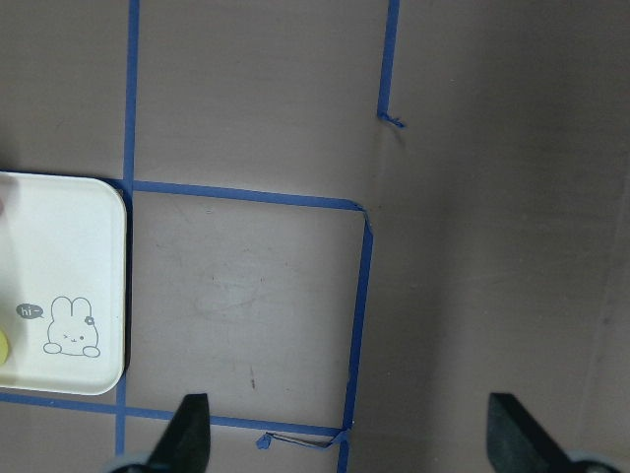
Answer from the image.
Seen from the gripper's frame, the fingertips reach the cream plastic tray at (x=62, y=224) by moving 270 mm left, 38 mm up and 301 mm forward.
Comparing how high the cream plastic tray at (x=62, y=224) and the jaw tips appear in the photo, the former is higher.
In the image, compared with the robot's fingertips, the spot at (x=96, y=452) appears lower.
